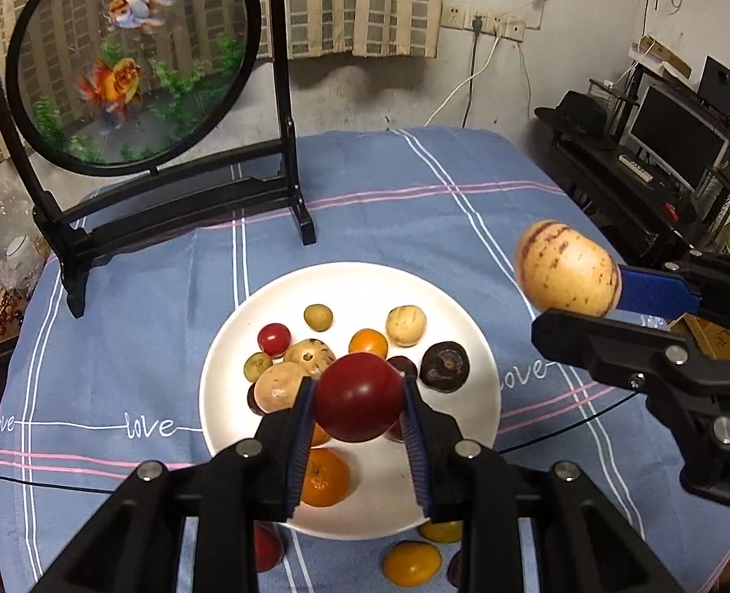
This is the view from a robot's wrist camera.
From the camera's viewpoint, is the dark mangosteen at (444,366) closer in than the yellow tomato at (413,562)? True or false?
False
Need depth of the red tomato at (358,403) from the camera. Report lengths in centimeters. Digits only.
10.0
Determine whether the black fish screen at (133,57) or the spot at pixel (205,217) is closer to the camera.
black fish screen at (133,57)
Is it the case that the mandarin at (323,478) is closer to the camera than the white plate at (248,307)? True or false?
True
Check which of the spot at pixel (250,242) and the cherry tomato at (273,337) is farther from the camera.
spot at pixel (250,242)
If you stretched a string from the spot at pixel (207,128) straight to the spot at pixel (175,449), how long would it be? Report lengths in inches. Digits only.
13.1
